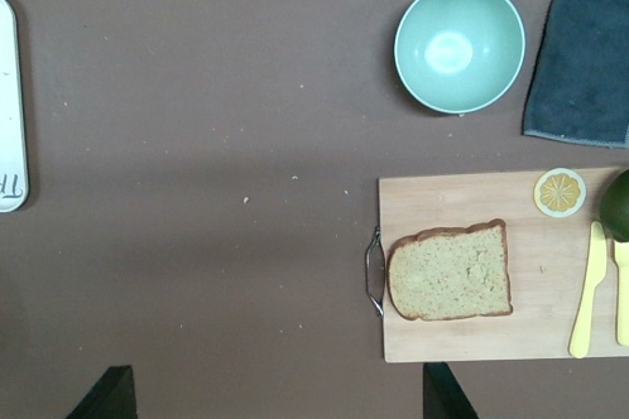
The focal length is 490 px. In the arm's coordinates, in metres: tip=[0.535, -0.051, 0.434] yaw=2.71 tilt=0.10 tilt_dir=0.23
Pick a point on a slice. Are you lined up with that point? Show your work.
Slice: pixel (449, 273)
Spot straight below the gripper: (327, 180)
Gap right in the image ≈ 0.142 m
Gap up in the image ≈ -0.105 m
Image right, in the arm's axes = (cos(yaw), sin(yaw)) = (cos(2.71), sin(2.71)) = (-0.908, 0.418)
Image up, in the arm's axes = (-sin(yaw), cos(yaw)) = (-0.418, -0.908)
Move = gap right × image right + gap up × image up = 0.142 × (-0.908, 0.418) + (-0.105) × (-0.418, -0.908) = (-0.085, 0.155) m
Target = tip + move = (0.535, -0.051) + (-0.085, 0.155) = (0.450, 0.104) m
Distance to move = √((-0.085)² + 0.155²) = 0.177 m
Lined up (within 0.02 m)? 0.177 ≥ 0.02, so no
